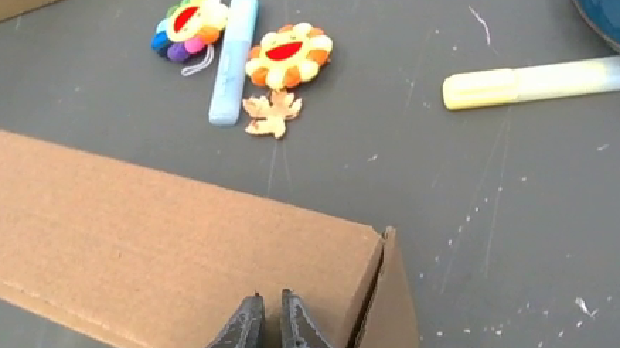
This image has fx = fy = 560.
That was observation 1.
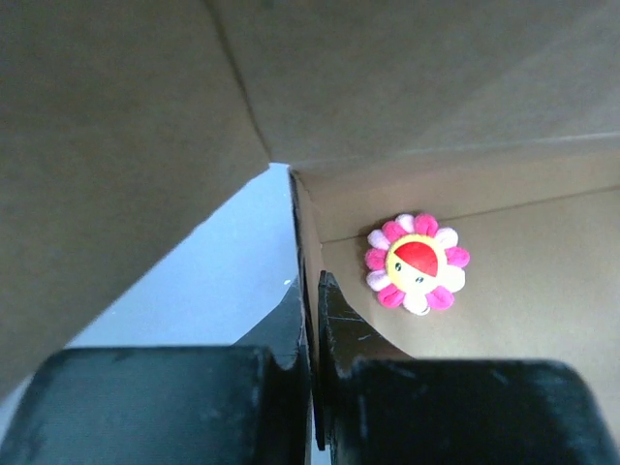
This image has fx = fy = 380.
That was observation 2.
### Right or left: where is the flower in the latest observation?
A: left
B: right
B

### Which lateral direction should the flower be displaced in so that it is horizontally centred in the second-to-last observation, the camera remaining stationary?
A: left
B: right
B

